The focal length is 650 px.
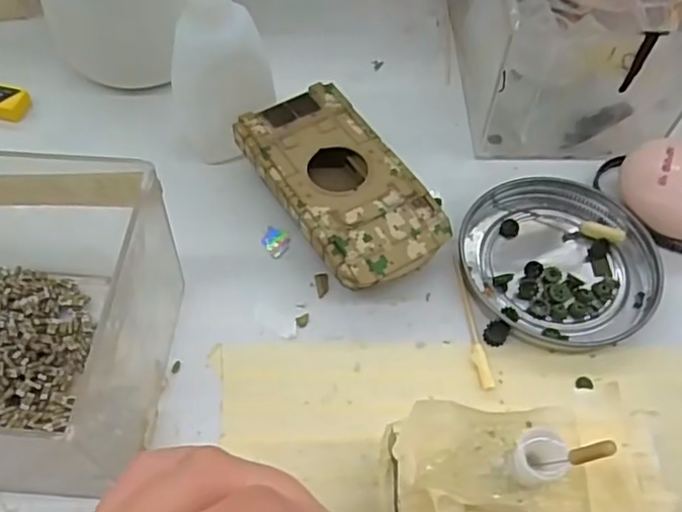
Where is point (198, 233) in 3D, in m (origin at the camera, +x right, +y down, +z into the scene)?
(-0.060, -0.010, 0.277)

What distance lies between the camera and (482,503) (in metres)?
0.18

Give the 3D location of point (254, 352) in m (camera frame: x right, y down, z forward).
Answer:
(-0.032, 0.036, 0.245)

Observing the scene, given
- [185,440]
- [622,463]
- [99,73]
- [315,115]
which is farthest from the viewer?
[99,73]

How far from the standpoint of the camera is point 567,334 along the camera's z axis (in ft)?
0.83

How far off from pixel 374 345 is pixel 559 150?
13.4 cm

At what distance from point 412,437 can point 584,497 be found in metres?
0.05

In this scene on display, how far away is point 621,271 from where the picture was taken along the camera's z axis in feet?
0.88

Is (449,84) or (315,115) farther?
(449,84)

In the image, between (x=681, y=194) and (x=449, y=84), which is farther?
(x=449, y=84)

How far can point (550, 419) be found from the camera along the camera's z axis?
20.1 cm

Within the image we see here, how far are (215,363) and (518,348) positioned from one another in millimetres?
115

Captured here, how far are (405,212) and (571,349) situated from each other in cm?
8.2

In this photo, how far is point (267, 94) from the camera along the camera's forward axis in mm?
286

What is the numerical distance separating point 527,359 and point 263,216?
0.12 m

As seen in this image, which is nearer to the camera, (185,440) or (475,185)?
(185,440)

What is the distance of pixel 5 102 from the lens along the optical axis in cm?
30.3

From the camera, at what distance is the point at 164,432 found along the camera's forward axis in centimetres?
22.7

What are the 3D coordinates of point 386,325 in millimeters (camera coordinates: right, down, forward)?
(18, 27, 254)

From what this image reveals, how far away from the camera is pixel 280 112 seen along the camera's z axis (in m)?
0.28

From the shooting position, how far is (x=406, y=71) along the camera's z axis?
0.34m

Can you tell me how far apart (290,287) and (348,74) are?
0.13m

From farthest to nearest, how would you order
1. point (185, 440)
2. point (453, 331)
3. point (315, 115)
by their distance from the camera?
point (315, 115)
point (453, 331)
point (185, 440)
